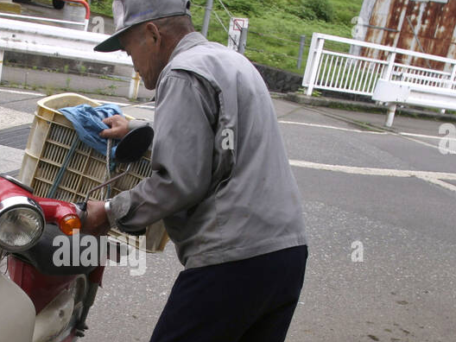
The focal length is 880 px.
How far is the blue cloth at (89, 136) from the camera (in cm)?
327.7
